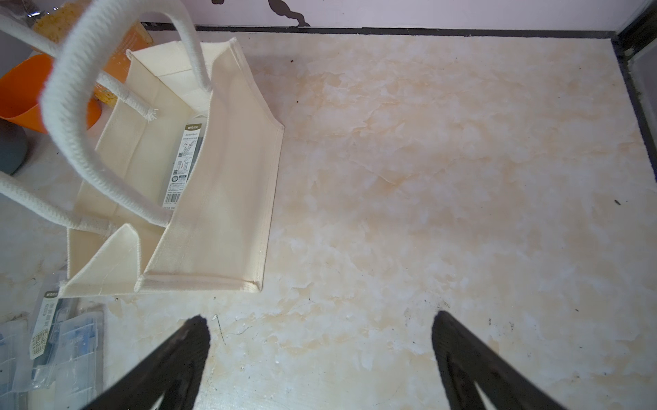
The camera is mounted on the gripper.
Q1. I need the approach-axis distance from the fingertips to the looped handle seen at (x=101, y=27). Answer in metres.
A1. 0.044 metres

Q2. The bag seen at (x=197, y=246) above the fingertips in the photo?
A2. Yes

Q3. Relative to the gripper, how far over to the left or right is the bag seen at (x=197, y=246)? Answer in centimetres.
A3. Left by 11.4 centimetres

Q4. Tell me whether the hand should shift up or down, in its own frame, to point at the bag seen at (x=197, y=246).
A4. Down

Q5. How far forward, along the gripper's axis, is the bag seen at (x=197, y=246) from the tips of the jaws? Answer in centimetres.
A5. 10.5 centimetres

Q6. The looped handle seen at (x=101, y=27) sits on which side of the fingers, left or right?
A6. Left

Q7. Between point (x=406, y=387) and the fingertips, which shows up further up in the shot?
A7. The fingertips

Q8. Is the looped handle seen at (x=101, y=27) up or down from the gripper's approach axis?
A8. Up

